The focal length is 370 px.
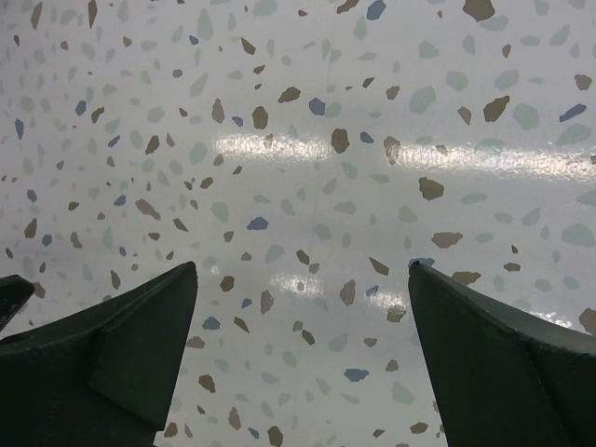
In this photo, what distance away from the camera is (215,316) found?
0.329m

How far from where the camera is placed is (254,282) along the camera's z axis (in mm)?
315

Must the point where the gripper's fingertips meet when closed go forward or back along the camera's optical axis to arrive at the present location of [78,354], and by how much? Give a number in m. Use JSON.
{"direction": "back", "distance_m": 0.077}

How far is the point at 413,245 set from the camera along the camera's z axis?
0.895ft

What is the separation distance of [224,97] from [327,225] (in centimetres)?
14.1

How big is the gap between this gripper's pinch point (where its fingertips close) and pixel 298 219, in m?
0.152

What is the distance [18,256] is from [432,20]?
1.543 ft

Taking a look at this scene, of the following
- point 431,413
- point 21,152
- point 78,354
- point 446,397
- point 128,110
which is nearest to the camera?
point 78,354

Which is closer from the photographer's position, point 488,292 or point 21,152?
point 488,292

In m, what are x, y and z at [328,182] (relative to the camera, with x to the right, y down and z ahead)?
(0.018, -0.037, 0.290)

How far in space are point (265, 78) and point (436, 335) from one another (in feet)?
0.827

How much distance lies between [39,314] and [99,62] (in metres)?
0.275

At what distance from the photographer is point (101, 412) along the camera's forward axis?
81mm

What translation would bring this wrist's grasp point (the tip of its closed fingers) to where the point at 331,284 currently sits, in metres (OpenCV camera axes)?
(0.022, 0.026, 0.145)

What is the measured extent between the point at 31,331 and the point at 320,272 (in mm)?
230

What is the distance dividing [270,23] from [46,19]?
0.820ft

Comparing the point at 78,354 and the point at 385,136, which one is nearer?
the point at 78,354

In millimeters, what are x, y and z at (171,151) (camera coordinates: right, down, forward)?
(-122, -71, 332)

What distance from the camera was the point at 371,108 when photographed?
0.276 m

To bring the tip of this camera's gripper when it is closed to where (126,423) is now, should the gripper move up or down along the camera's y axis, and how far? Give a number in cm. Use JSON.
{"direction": "down", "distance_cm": 3.1}

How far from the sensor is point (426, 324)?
13.0 centimetres

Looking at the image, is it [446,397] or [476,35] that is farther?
[476,35]

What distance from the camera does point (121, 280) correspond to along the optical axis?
0.360 meters

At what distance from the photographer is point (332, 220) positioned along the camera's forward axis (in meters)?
0.291

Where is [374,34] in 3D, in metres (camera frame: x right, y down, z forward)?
(0.052, -0.145, 0.271)

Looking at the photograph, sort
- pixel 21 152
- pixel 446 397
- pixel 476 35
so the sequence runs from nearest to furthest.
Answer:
pixel 446 397
pixel 476 35
pixel 21 152

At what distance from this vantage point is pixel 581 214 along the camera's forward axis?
0.239 metres
